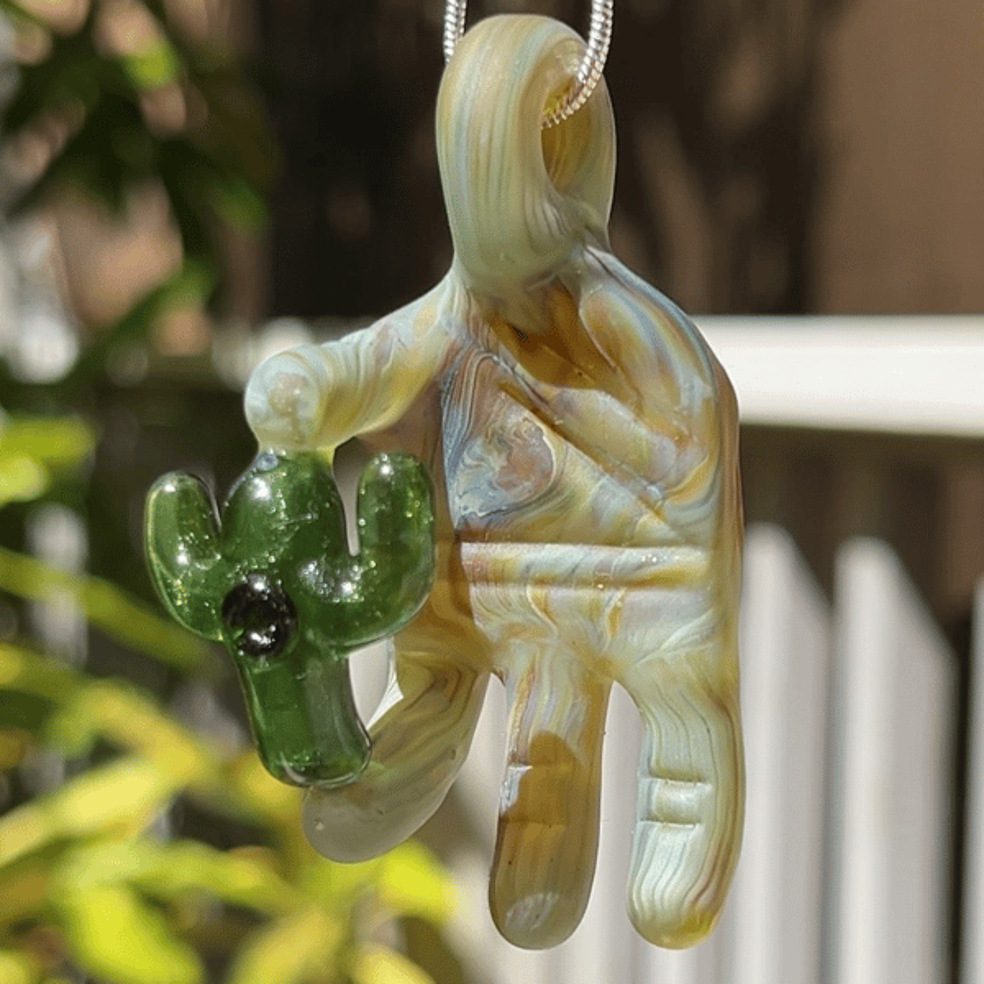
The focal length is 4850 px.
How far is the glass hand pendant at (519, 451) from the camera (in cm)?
31.4
